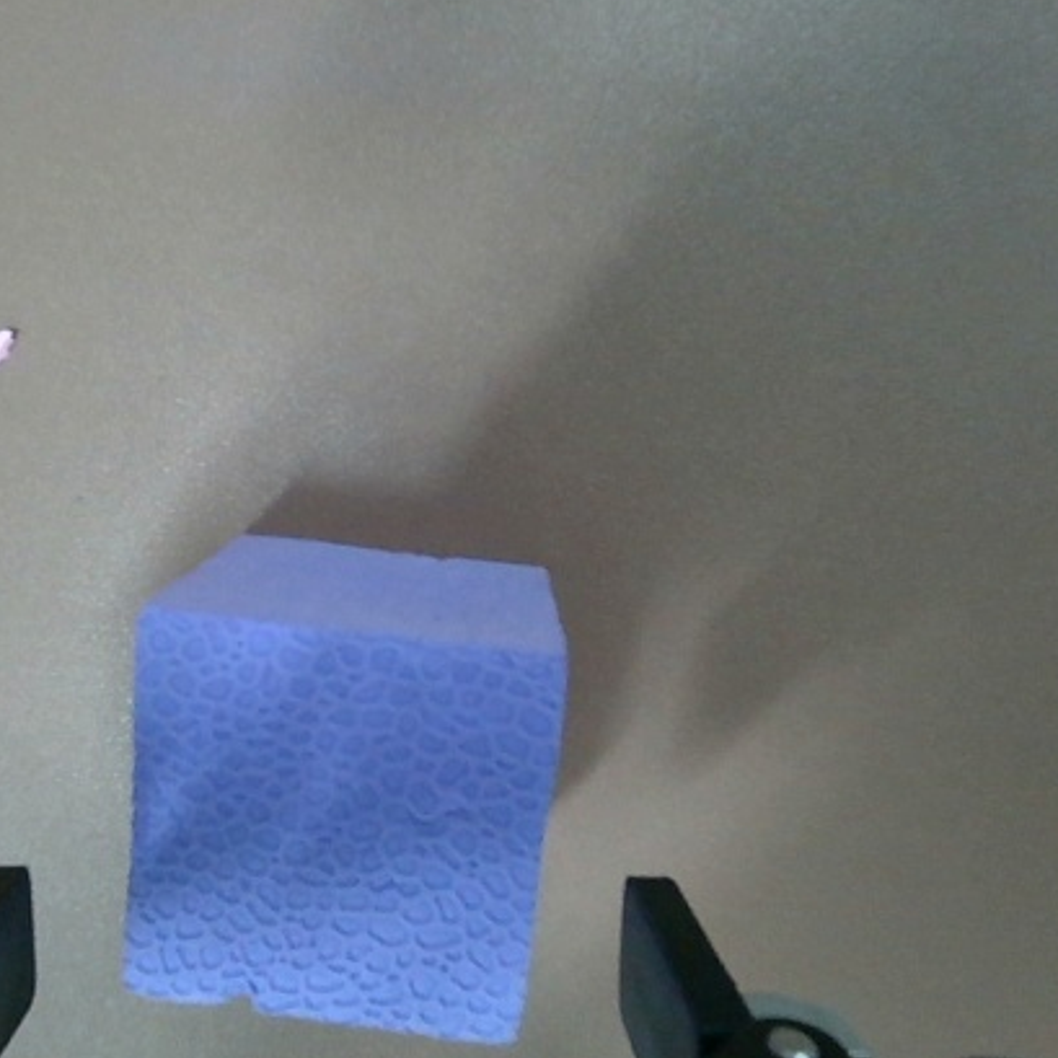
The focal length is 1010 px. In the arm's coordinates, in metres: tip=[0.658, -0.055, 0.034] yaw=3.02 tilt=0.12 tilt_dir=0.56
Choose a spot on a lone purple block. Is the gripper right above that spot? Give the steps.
Lone purple block: pixel (345, 810)
Where the gripper would land: (328, 927)
Offset right in the picture ≈ 0.006 m
Offset up in the picture ≈ 0.029 m
Picture right, in the arm's axes = (cos(yaw), sin(yaw)) = (cos(3.02), sin(3.02)) = (-0.993, 0.121)
Picture up, in the arm's axes = (-sin(yaw), cos(yaw)) = (-0.121, -0.993)
Move = offset right * picture right + offset up * picture up = 0.006 * (-0.993, 0.121) + 0.029 * (-0.121, -0.993) = (-0.009, -0.028) m
New position = tip + move = (0.658, -0.055) + (-0.009, -0.028) = (0.649, -0.083) m
Length of the move = sqrt((-0.009)^2 + (-0.028)^2) = 0.029 m
Lined up (within 0.02 m)? 0.029 >= 0.02, so no
